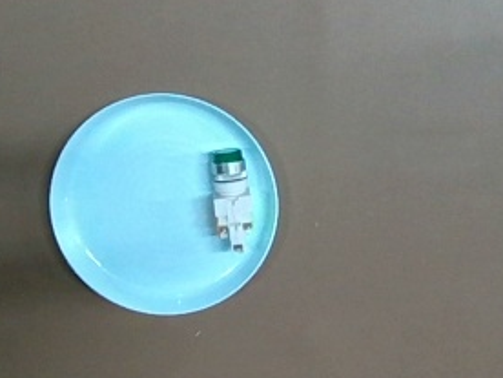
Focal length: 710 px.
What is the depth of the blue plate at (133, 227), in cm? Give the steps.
True span ≈ 18.3 cm
Opposite edges: (84, 123), (244, 283)
Apparent span = √((244 - 84)² + (283 - 123)²) = 226 px
Distance = focal length · true span / apparent span = 710 · 18.3 / 226 = 57.5 cm
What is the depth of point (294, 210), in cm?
58.8
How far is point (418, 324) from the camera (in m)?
0.610
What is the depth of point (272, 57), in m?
0.564
